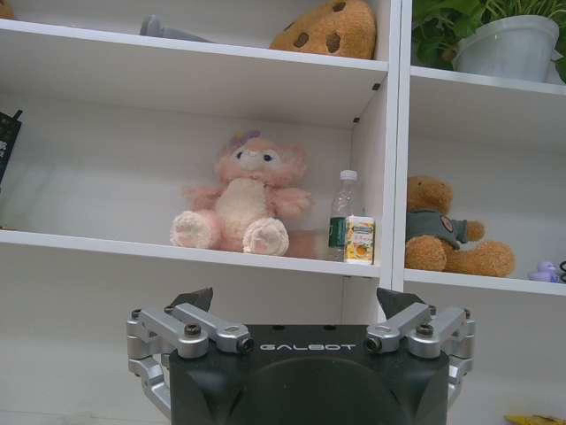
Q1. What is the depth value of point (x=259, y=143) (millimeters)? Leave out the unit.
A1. 691

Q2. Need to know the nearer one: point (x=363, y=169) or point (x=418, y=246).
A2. point (x=418, y=246)

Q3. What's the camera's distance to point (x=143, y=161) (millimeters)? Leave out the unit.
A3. 779

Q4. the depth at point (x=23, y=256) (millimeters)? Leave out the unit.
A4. 733

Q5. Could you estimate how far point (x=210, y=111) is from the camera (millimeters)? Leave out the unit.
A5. 785

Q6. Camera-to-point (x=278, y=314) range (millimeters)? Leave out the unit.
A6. 740

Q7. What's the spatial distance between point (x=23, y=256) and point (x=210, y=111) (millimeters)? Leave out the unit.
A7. 510

